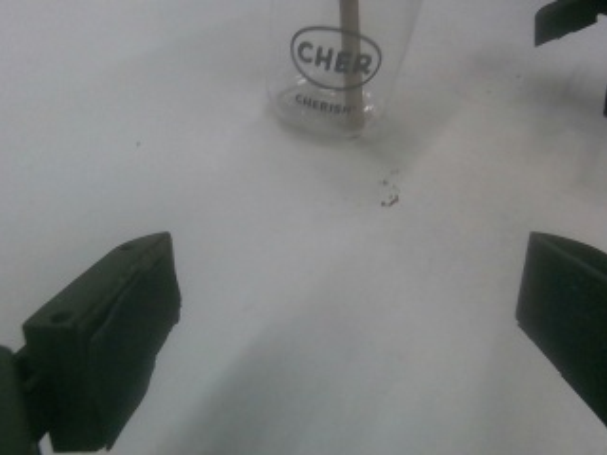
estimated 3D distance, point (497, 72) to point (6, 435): 36.7cm
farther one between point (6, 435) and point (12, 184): point (12, 184)
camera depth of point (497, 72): 32.5cm
